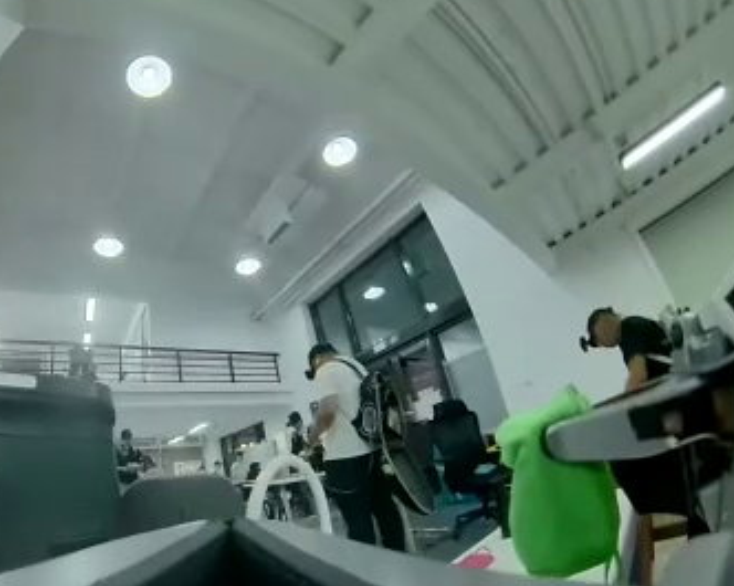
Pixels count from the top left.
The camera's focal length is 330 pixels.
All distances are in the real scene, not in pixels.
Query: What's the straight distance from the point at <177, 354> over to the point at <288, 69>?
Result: 5.62 metres
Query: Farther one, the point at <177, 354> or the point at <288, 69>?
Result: The point at <177, 354>
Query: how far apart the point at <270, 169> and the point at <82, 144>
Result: 2.64 metres
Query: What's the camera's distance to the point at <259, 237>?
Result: 5.78 metres
